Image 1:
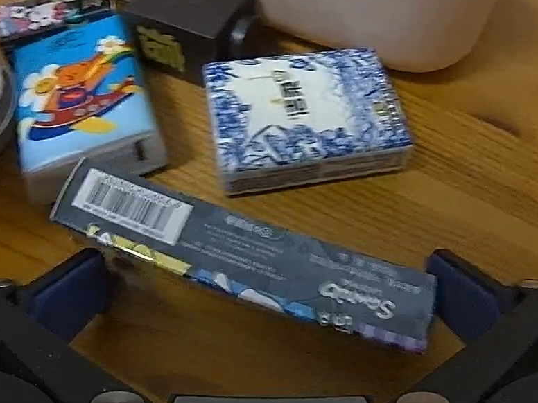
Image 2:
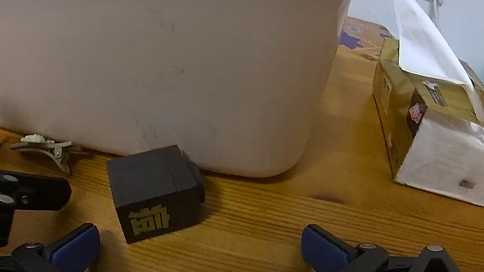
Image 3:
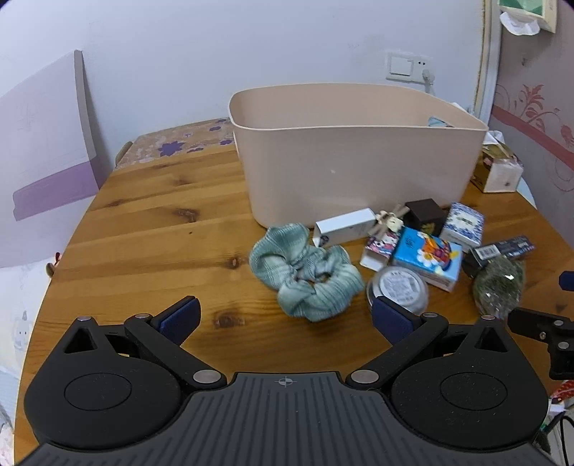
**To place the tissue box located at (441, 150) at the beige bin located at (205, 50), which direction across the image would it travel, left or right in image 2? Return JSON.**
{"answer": "left"}

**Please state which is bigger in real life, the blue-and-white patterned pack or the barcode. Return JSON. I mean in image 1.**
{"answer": "blue-and-white patterned pack"}

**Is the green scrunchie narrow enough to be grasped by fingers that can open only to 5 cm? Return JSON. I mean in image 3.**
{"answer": false}

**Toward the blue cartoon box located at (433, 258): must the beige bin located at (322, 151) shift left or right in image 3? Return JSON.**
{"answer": "right"}

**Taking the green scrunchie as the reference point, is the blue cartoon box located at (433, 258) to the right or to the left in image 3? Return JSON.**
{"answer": "right"}

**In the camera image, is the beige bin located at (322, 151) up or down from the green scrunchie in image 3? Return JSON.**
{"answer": "up"}

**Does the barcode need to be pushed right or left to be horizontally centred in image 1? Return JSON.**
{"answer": "right"}

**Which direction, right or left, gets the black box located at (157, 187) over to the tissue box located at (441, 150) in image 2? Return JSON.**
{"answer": "right"}

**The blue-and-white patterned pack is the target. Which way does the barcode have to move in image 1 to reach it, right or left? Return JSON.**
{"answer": "right"}

